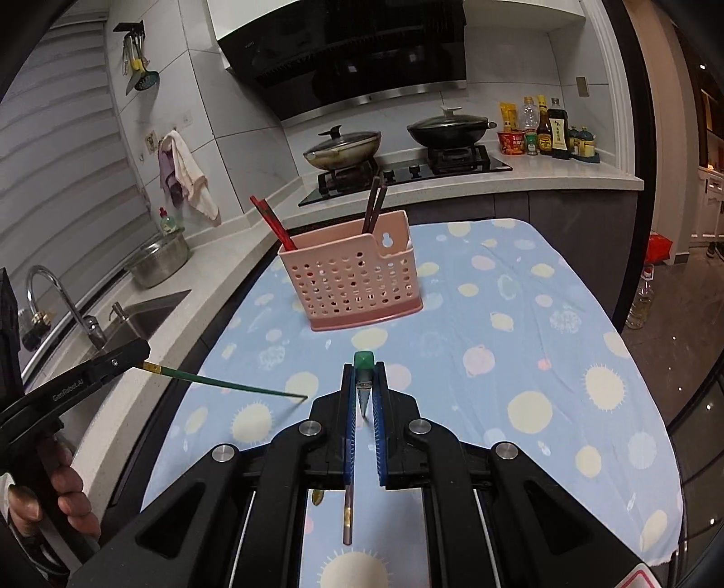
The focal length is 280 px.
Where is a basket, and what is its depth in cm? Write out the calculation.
Pixel: (350, 278)
Opposite edges: (294, 287), (414, 259)
Size in pixels = √((414 − 294)² + (287 − 259)²) = 123 px
Actual size ≈ 18.0 cm
Distance = focal length × actual size ÷ size in pixels = 280 × 18.0 ÷ 123 = 41.0 cm
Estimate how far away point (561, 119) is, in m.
0.718
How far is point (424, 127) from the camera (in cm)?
84.3
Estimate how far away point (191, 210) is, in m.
0.887
